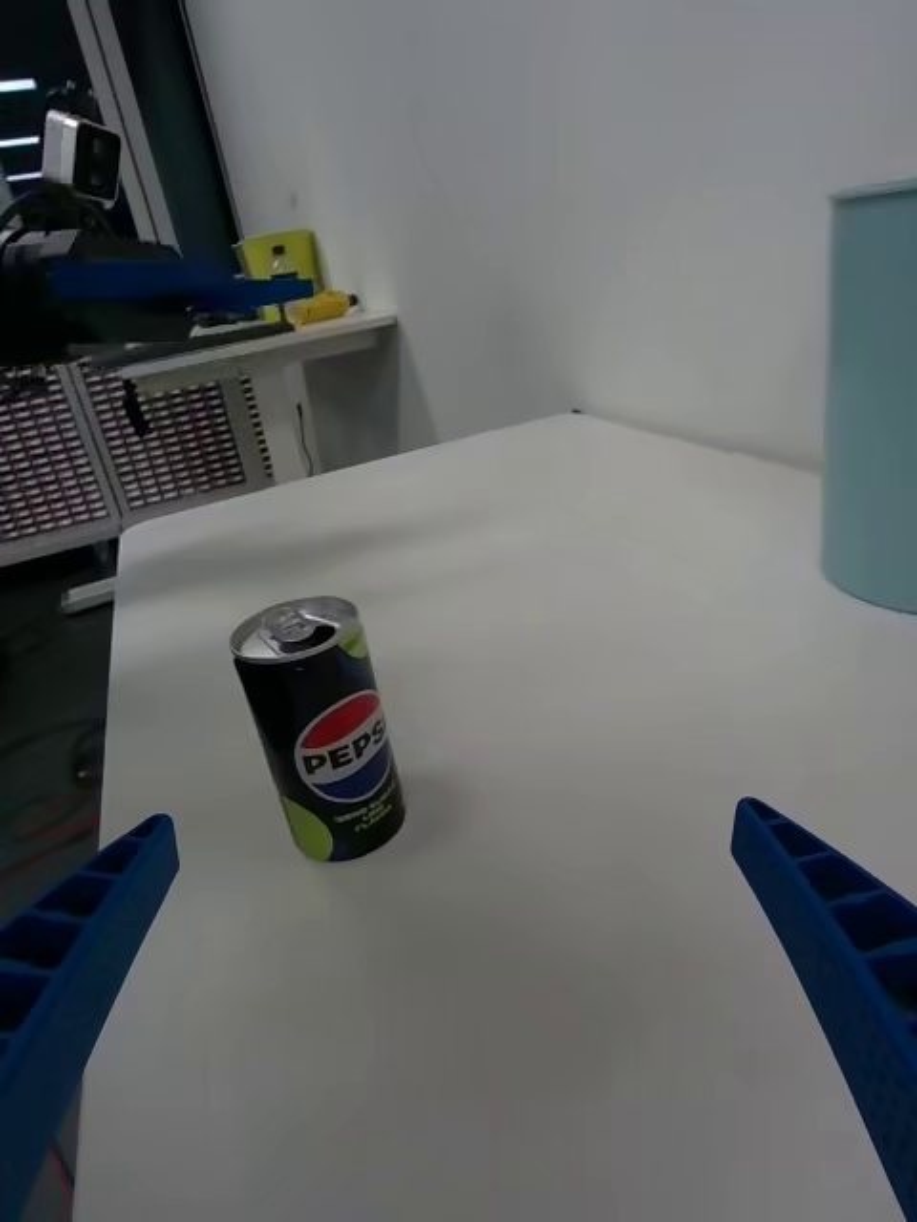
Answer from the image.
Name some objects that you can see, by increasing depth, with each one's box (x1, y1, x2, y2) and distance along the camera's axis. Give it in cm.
black pepsi can: [231, 598, 405, 861], 27.7 cm
light blue cylindrical container: [823, 181, 917, 613], 41.9 cm
yellow object: [287, 290, 355, 327], 180.8 cm
yellow object: [235, 229, 323, 321], 206.7 cm

